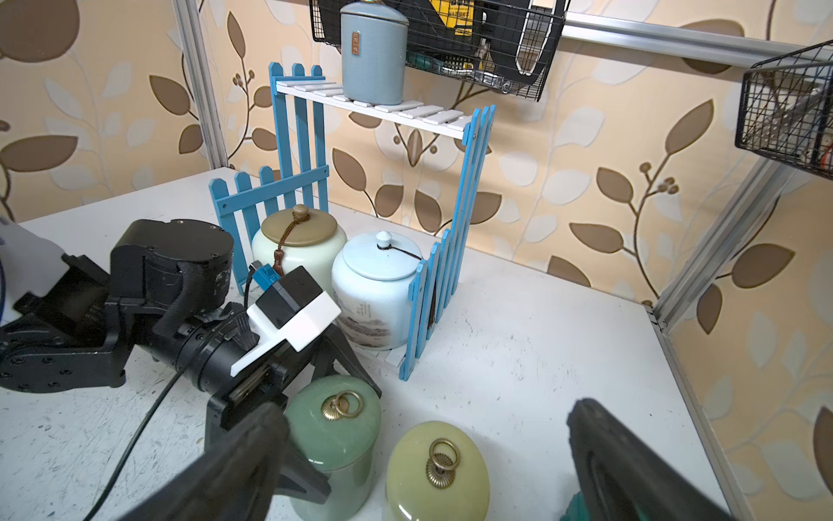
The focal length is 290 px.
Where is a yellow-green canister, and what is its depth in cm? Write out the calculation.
Location: (437, 474)
Edges: (387, 471), (487, 471)
Apparent size = 487 − 387 = 100 px
Real size ≈ 7.7 cm
Distance = focal length × real size ÷ apparent size = 290 × 7.7 ÷ 100 = 22.3 cm
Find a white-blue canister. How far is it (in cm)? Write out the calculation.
Location: (374, 26)
Edges: (341, 52), (405, 52)
Apparent size = 405 − 341 = 64 px
Real size ≈ 7.5 cm
Distance = focal length × real size ÷ apparent size = 290 × 7.5 ÷ 64 = 34.0 cm
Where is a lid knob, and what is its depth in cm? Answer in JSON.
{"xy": [383, 237], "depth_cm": 34.9}
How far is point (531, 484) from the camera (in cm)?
30.7
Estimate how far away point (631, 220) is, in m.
0.564
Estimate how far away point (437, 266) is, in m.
0.363
